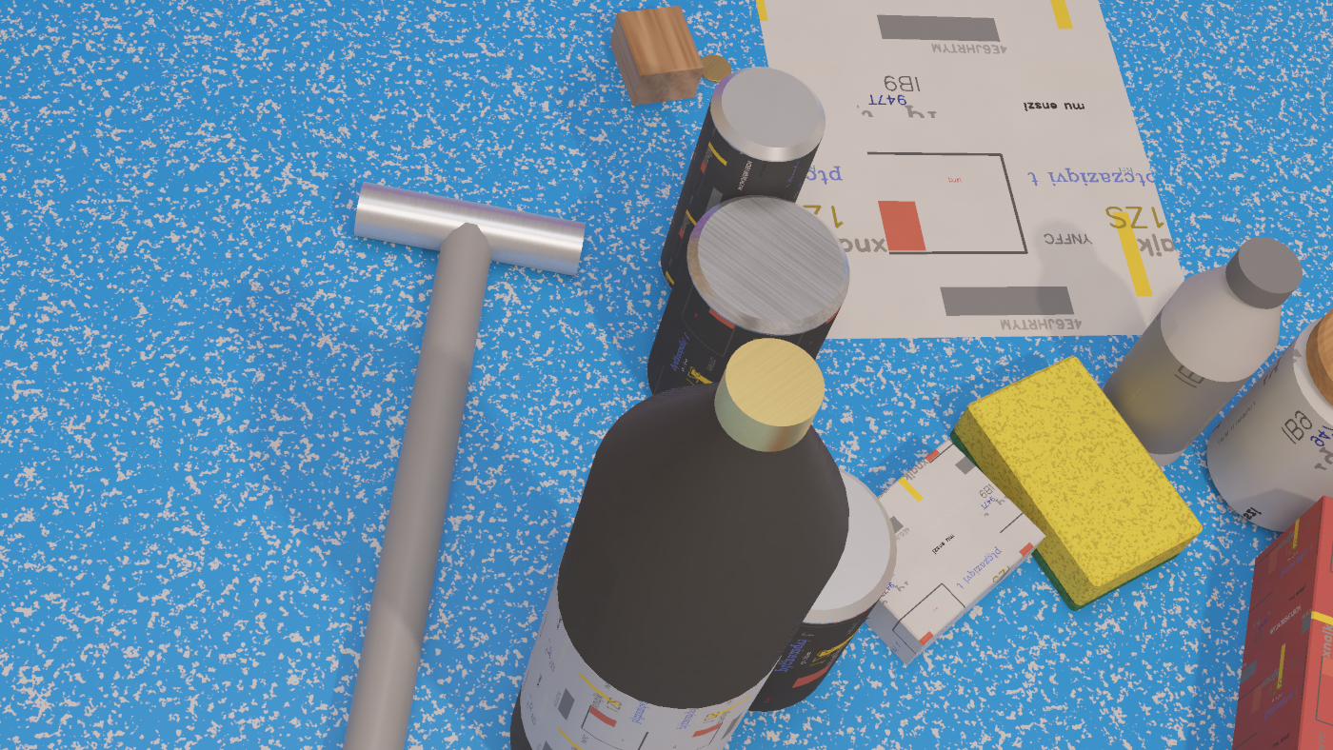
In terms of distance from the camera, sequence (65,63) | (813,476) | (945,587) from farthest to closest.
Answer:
(65,63) > (945,587) > (813,476)

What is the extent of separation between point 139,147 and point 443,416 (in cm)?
21.9

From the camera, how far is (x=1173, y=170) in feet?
3.402

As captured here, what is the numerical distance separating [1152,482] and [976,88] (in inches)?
10.51

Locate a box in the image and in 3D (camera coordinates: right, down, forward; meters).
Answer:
(945, 548), at (0.129, 0.080, 0.857)

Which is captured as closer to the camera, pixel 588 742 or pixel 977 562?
pixel 588 742

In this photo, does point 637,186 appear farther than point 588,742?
Yes

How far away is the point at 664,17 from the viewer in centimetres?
98.9

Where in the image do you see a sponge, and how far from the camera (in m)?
(1077, 481), 0.883 m

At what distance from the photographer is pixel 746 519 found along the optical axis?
0.569 meters

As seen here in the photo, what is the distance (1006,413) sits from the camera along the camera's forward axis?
89.5 centimetres

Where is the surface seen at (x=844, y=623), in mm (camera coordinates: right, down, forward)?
(71, 100, 745)

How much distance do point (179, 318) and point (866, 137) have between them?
378 millimetres

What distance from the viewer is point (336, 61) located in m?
0.968

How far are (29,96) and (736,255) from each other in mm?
373

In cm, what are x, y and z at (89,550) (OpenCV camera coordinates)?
(-25.2, 7.7, 80.9)

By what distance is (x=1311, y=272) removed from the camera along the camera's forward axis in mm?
1018

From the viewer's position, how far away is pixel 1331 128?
1.076 meters

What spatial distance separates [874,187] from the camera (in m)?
0.991
